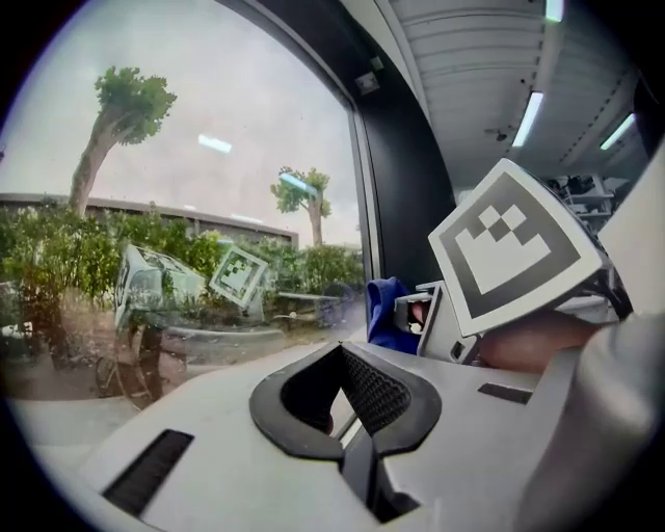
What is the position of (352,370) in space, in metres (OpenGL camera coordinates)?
(0.011, -0.067, -0.090)

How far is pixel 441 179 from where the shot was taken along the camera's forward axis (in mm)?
199

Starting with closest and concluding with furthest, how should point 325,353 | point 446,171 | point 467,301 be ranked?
1. point 467,301
2. point 325,353
3. point 446,171

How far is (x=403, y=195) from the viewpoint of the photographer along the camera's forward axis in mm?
228

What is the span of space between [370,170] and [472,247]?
0.820ft

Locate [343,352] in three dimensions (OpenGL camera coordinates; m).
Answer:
(0.005, -0.059, -0.098)

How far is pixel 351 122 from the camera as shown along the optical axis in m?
0.259

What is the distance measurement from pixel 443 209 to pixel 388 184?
9.7 centimetres

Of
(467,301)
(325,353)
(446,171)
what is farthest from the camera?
(446,171)

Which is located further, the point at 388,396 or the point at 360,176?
the point at 360,176

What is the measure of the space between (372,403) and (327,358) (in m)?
0.038

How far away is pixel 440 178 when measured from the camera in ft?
0.653

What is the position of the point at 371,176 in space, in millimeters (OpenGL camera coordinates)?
(62, 158, -250)

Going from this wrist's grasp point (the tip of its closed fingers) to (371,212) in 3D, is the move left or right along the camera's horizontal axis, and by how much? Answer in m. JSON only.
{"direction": "right", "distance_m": 0.051}

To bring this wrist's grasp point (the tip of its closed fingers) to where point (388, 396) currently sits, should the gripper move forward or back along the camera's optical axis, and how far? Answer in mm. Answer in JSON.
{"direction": "back", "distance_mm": 48}

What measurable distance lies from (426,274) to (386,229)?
0.312 ft

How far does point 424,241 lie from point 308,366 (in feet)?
0.735

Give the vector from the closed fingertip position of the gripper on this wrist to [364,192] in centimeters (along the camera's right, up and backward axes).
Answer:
(4.0, 17.8, -14.1)

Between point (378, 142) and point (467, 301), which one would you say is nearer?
point (467, 301)

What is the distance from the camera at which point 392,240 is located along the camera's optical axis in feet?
0.785

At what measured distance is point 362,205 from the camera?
251mm

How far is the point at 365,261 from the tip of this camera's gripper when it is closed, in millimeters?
162

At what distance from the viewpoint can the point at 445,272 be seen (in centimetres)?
7.1

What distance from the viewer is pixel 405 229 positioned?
22.9 centimetres

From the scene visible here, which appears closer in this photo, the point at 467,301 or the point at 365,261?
the point at 467,301

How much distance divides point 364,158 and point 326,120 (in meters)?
0.114

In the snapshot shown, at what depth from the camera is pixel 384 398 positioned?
0.207 feet
